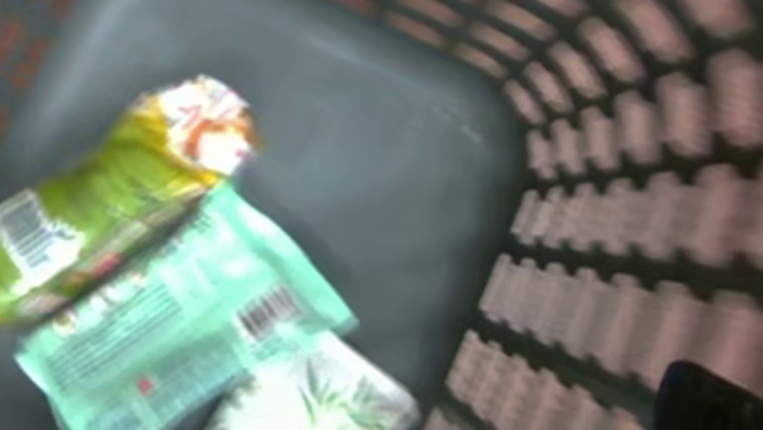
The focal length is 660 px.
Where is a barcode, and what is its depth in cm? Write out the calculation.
Location: (275, 307)
Edges: (243, 328), (294, 298)
Size in pixels = √((294 - 243)² + (328 - 298)²) = 59 px
Real size ≈ 2.6 cm
Distance = focal length × real size / size in pixels = 660 × 2.6 / 59 = 29.1 cm
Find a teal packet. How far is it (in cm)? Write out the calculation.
Location: (225, 303)
Edges: (50, 404), (298, 249)
Size in pixels = √((298 - 50)² + (404 - 249)²) = 292 px
Real size ≈ 12.3 cm
Distance = focal length × real size / size in pixels = 660 × 12.3 / 292 = 27.8 cm
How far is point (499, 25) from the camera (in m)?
0.25
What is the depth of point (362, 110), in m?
0.32
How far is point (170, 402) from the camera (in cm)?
27.3
